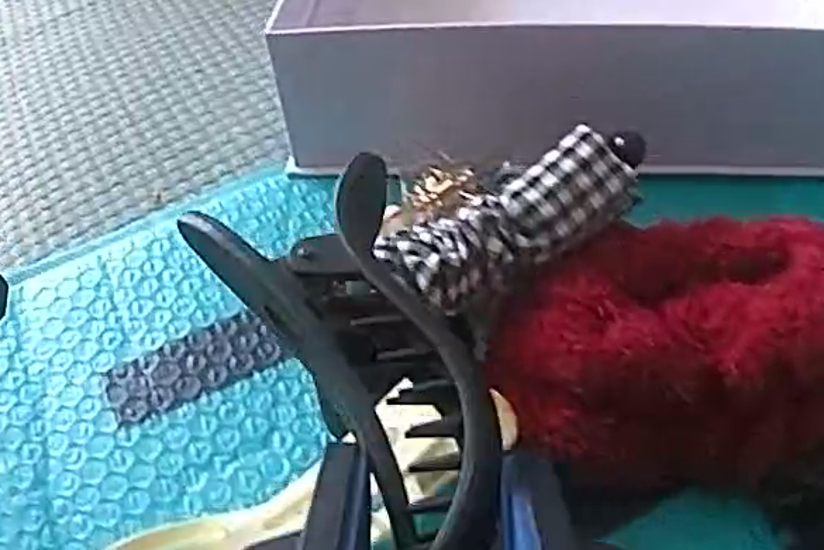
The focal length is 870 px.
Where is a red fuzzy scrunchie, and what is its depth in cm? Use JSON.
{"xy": [682, 350], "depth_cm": 20.3}
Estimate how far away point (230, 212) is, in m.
0.306
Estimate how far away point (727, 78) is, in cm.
27.0
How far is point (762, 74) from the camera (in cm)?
26.7
